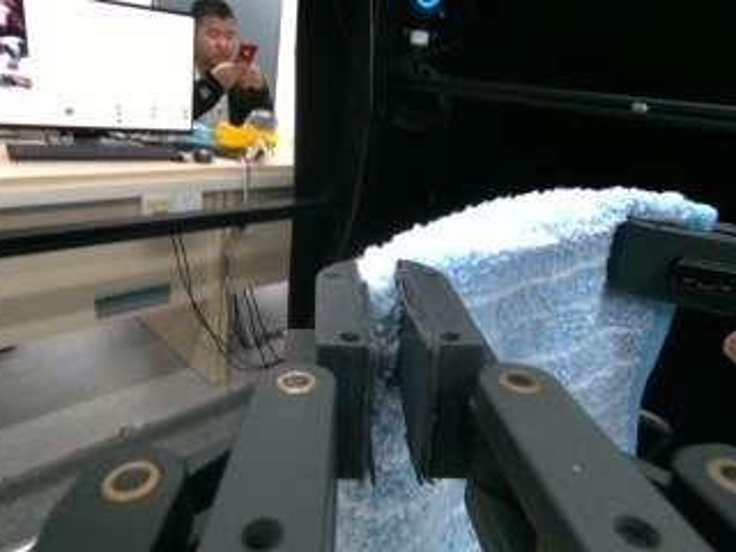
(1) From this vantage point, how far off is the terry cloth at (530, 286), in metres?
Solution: Roughly 0.15 metres.
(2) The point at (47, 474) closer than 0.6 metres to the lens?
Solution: No
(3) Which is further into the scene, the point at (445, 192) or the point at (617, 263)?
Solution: The farther one is the point at (445, 192).
